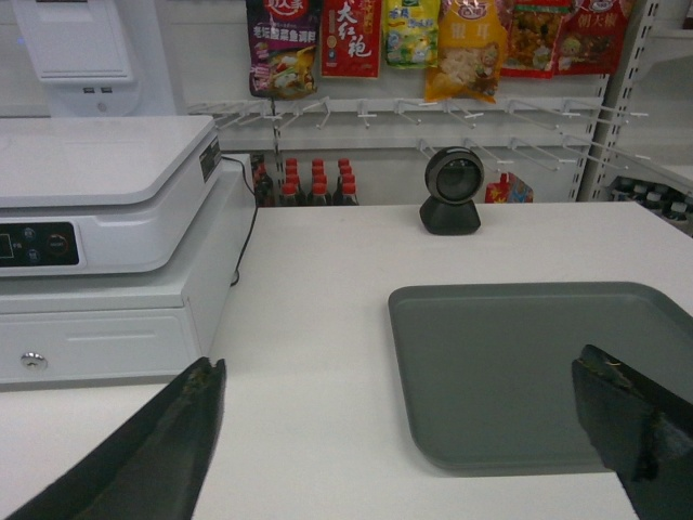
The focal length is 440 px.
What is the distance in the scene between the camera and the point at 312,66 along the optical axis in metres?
1.026

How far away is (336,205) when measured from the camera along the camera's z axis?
3.264 feet

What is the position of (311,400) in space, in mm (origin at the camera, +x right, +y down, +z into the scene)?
(-43, 125, 404)

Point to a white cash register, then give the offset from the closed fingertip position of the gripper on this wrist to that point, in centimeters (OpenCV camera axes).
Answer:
[103,239], offset (-21.1, -4.3, 24.4)

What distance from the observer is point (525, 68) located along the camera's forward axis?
3.539 ft

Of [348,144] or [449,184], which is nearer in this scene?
[449,184]

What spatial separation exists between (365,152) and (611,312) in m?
0.820

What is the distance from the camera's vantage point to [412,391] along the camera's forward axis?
0.407m

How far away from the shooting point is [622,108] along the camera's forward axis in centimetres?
117.7

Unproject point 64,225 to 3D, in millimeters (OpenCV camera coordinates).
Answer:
(-228, -31, 336)

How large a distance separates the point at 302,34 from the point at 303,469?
0.957 metres

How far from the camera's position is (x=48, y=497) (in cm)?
6.2

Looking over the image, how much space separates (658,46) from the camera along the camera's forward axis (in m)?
1.077

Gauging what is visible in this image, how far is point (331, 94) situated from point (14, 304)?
912 mm

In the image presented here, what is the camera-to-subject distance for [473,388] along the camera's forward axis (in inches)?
16.23

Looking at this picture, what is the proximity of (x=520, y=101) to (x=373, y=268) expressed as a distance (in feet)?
2.602

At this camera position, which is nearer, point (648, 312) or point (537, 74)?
point (648, 312)

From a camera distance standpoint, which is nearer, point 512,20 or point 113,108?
point 113,108
